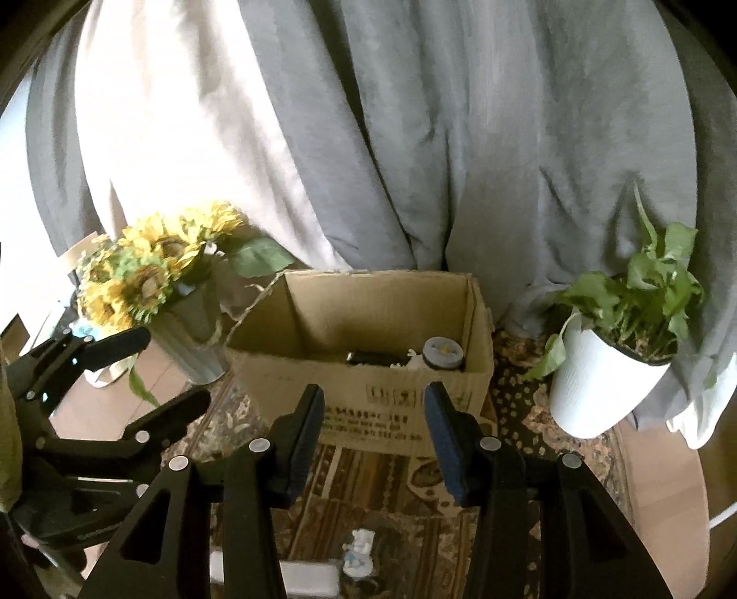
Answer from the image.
range the point at (222, 139) to the cardboard box at (369, 406) (mm):
367
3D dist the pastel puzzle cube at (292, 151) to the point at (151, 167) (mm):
pastel puzzle cube not visible
